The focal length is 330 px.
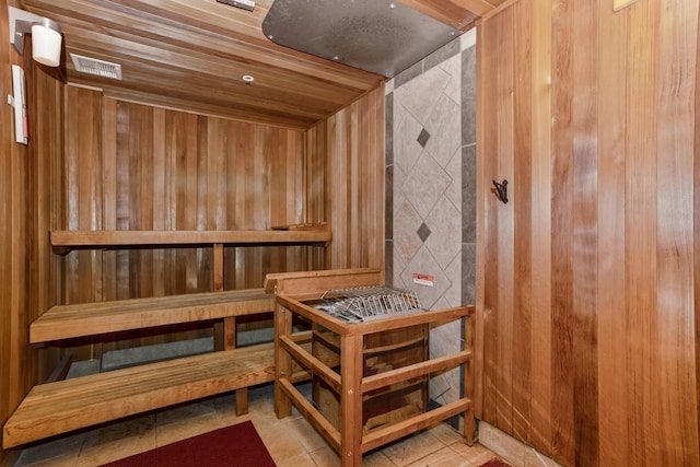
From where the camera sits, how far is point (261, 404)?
2.15 metres

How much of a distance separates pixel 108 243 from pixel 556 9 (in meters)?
2.57

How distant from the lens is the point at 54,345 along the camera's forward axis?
2170mm

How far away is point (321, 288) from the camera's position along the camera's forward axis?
2.04 metres

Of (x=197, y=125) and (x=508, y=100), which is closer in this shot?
(x=508, y=100)

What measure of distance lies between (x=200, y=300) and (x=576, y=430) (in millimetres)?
2158

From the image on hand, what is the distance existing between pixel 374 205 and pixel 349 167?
0.46 meters

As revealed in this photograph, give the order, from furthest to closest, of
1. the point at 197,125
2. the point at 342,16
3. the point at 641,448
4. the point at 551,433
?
the point at 197,125, the point at 342,16, the point at 551,433, the point at 641,448

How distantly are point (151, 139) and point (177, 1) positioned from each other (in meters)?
1.48

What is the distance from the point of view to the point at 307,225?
9.78 ft

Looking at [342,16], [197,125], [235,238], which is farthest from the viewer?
[197,125]

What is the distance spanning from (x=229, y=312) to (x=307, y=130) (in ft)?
6.55

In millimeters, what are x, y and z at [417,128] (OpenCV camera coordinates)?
(406, -634, 2020)

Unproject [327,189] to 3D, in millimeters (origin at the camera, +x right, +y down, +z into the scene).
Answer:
(-198, -385, 2945)

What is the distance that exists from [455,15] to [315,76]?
945 mm

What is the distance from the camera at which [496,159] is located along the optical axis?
1.59 meters

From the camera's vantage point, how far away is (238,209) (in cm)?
311

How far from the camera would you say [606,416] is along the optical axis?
1220 millimetres

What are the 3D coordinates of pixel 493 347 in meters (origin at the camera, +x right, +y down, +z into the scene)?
(0.70, 0.55, 1.62)

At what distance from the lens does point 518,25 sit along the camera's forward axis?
4.87 feet

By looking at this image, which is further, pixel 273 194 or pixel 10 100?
pixel 273 194

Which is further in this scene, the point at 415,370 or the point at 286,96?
the point at 286,96

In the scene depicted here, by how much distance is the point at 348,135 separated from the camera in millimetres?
2672
